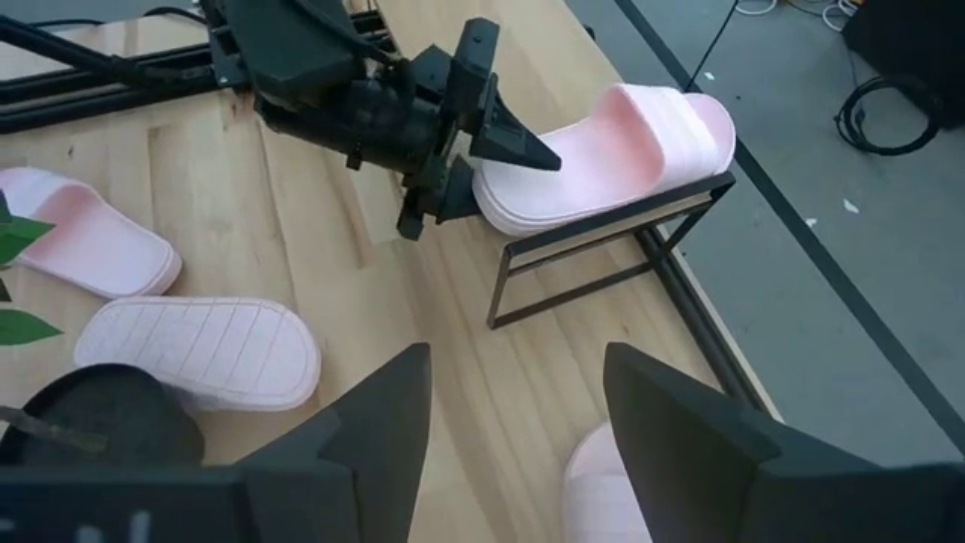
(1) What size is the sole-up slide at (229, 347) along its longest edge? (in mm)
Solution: Looks like 222 millimetres.
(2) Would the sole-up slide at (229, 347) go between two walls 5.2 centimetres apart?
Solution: No
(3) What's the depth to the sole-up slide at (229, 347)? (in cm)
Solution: The depth is 42.6 centimetres.
